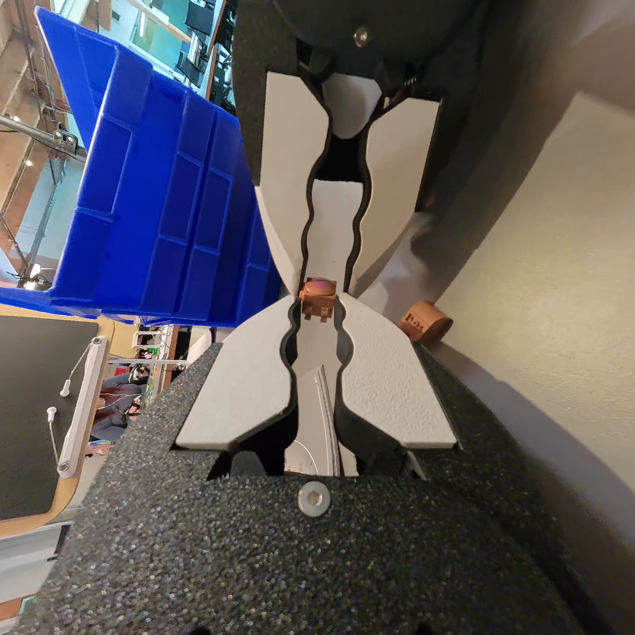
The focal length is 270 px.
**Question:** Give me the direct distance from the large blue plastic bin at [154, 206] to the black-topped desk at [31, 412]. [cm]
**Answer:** Around 41.6cm, point to point.

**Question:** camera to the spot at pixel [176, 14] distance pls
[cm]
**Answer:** Roughly 482.4cm from the viewpoint.

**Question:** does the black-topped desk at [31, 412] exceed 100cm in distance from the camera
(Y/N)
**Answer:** N

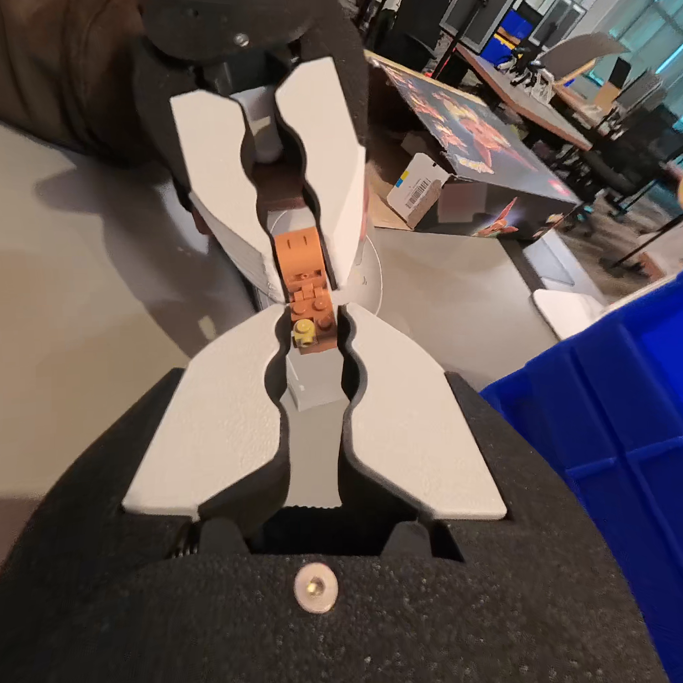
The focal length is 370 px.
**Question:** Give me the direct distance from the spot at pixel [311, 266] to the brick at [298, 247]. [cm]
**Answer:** Around 0.8cm, point to point.

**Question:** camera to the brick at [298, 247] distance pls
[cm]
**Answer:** Roughly 13.2cm from the viewpoint.

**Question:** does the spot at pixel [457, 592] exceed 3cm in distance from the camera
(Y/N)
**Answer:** Y

